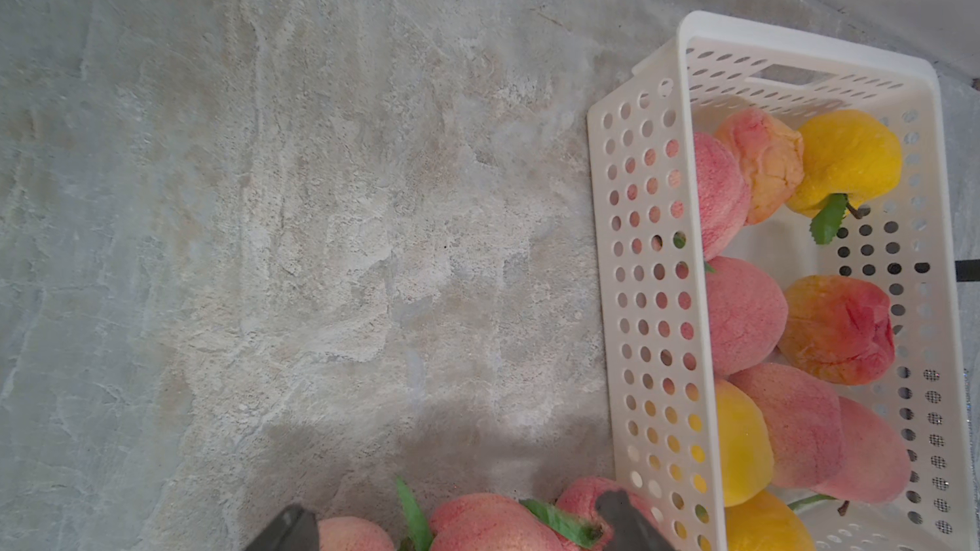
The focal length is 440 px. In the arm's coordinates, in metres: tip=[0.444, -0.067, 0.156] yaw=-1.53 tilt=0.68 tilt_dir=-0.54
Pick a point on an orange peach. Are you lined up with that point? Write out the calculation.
Orange peach: at (836, 341)
Spot straight below the gripper: (353, 396)
Offset right in the picture ≈ 0.312 m
Offset up in the picture ≈ 0.020 m
Picture right, in the arm's axes = (cos(yaw), sin(yaw)) = (cos(-1.53), sin(-1.53)) = (0.041, -0.999)
Picture up, in the arm's axes = (-sin(yaw), cos(yaw)) = (0.999, 0.041)
Move = offset right * picture right + offset up * picture up = 0.312 * (0.041, -0.999) + 0.020 * (0.999, 0.041) = (0.033, -0.311) m
Goal = tip + move = (0.444, -0.067) + (0.033, -0.311) = (0.477, -0.378) m
Length of the move = sqrt(0.033^2 + (-0.311)^2) = 0.313 m
Lined up (within 0.02 m)? 0.313 >= 0.02, so no
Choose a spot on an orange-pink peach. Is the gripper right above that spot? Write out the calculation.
Orange-pink peach: at (797, 401)
Spot straight below the gripper: (353, 396)
Offset right in the picture ≈ 0.258 m
Offset up in the picture ≈ -0.013 m
Picture right, in the arm's axes = (cos(yaw), sin(yaw)) = (cos(-1.53), sin(-1.53)) = (0.041, -0.999)
Picture up, in the arm's axes = (-sin(yaw), cos(yaw)) = (0.999, 0.041)
Move = offset right * picture right + offset up * picture up = 0.258 * (0.041, -0.999) + (-0.013) * (0.999, 0.041) = (-0.002, -0.258) m
Goal = tip + move = (0.444, -0.067) + (-0.002, -0.258) = (0.442, -0.325) m
Length of the move = sqrt((-0.002)^2 + (-0.258)^2) = 0.258 m
Lined up (within 0.02 m)? 0.258 >= 0.02, so no
